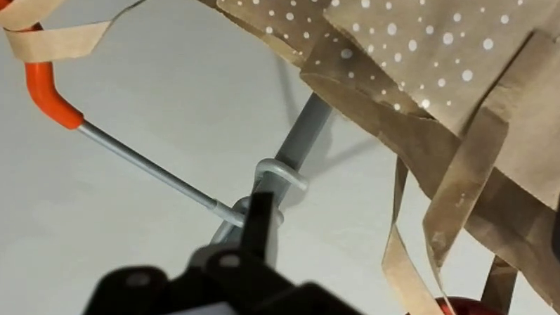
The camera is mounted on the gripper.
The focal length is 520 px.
The spot at (26,224) is at a depth of 26.0 in.
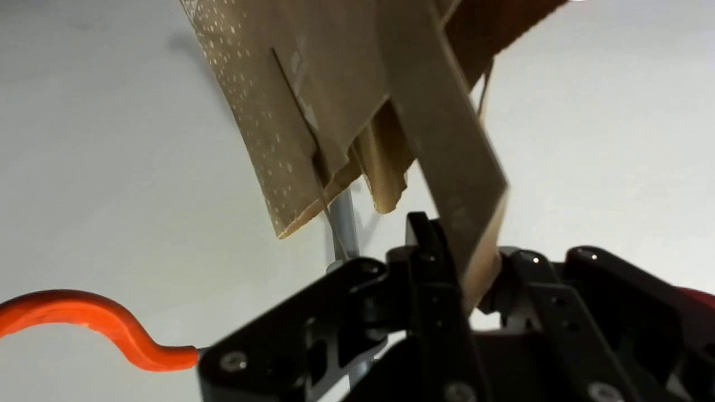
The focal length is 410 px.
The spot at (119,113) is at a depth of 28.7 in.
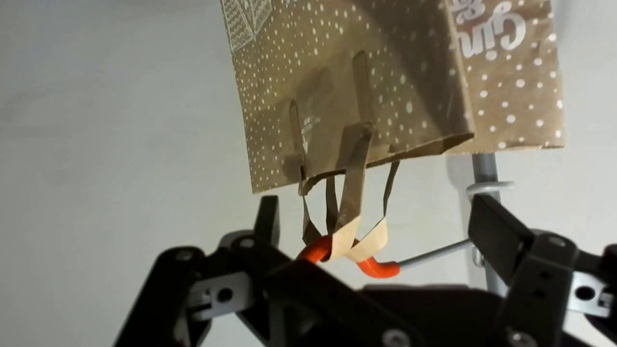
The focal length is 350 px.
The spot at (154,118) is at a depth of 32.5 in.
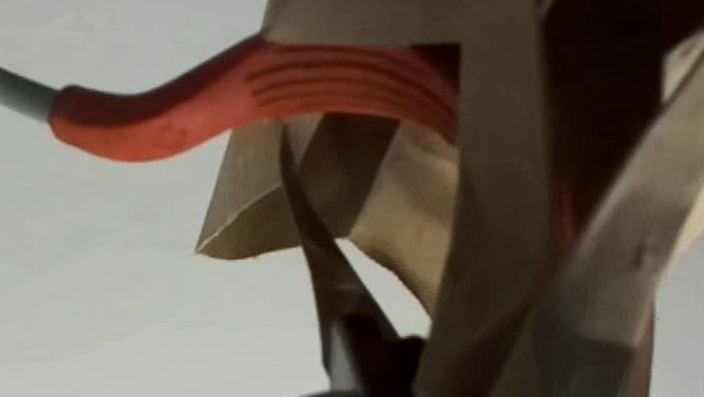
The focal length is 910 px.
The spot at (133,174) is at a depth of 23.0 in.
